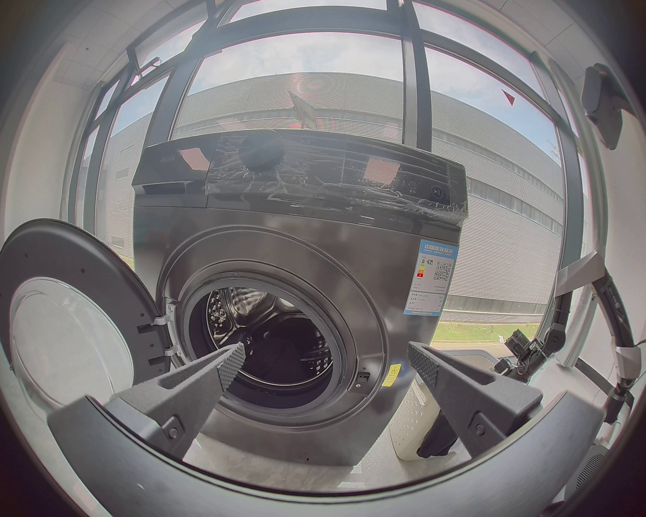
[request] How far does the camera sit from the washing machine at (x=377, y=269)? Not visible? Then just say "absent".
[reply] 0.233 meters
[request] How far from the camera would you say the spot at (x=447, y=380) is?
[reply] 0.055 meters
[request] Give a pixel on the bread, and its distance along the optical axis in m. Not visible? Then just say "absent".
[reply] absent
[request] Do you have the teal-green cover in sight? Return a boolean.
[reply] False
